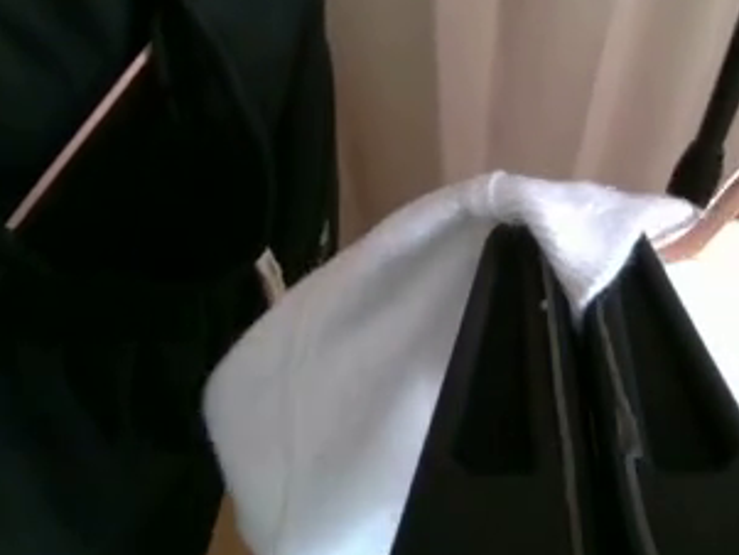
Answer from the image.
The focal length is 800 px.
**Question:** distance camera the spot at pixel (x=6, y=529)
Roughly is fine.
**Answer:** 12 in.

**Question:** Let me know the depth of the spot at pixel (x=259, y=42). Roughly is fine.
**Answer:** 15 in.

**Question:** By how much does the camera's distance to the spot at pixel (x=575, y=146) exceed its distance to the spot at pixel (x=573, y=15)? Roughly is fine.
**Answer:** 8 in.

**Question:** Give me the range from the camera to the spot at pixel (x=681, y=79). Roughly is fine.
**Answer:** 41 in.

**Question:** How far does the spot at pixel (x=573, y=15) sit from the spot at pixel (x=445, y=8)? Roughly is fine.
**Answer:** 7 in.

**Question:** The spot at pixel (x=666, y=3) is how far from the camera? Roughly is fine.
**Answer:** 36 in.

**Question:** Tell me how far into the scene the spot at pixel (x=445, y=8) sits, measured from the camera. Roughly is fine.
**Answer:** 33 in.

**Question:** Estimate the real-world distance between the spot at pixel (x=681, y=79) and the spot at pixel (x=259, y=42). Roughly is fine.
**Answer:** 33 in.

